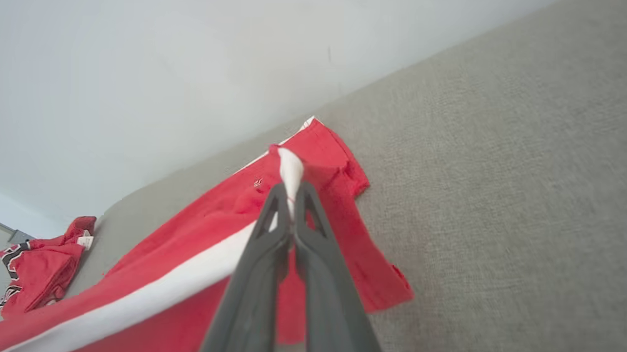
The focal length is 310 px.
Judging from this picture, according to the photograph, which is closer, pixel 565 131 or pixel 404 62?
pixel 565 131

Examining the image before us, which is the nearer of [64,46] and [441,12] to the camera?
[441,12]

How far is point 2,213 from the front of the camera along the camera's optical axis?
0.912m

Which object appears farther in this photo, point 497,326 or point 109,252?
point 109,252

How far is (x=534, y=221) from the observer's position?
0.174 meters

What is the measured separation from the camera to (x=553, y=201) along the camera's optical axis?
0.176 meters

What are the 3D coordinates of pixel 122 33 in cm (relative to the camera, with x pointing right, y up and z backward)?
(-31.8, 23.9, -49.7)

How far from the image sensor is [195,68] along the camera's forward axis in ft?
1.724

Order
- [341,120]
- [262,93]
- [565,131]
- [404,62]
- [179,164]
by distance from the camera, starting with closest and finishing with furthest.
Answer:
[565,131]
[341,120]
[404,62]
[262,93]
[179,164]

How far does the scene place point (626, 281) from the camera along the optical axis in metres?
0.137

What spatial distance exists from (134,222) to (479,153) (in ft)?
1.660

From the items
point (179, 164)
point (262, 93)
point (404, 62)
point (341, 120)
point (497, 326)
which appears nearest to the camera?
point (497, 326)

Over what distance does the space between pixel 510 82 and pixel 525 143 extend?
0.074m

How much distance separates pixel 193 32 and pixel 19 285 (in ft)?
1.609

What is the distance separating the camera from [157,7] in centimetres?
46.1

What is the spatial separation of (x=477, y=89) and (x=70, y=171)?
3.033 ft

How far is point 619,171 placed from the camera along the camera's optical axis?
168mm

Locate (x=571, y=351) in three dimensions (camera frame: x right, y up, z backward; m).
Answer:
(0.116, -0.079, -0.132)

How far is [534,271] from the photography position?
159 millimetres

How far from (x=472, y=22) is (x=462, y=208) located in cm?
34.2

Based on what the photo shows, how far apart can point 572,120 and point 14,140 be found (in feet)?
3.440

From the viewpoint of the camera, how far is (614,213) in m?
0.157

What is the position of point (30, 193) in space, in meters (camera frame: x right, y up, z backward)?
(-0.843, -0.052, -0.857)
